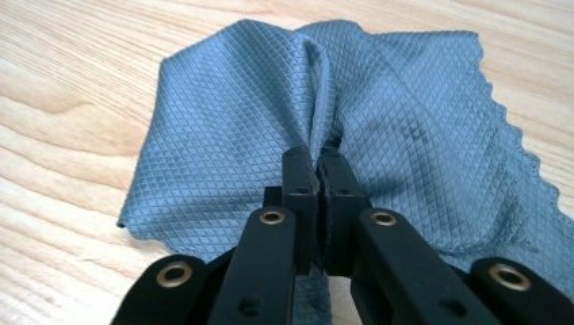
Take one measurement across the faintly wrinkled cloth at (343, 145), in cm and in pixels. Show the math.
Real size ≈ 15.4 cm
Endpoints: (151, 127), (537, 165)
Apparent size = √((537 − 151)² + (165 − 127)²) = 388 px
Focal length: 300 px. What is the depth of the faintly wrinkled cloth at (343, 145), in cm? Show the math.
Distance from the camera = focal length × real size / apparent size = 300 × 15.4 / 388 = 11.9 cm
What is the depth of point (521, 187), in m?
0.110
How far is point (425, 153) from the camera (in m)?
0.095
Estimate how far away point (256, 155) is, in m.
0.103
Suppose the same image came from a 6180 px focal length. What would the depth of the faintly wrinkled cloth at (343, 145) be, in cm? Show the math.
Distance from the camera = focal length × real size / apparent size = 6180 × 15.4 / 388 = 245.3 cm
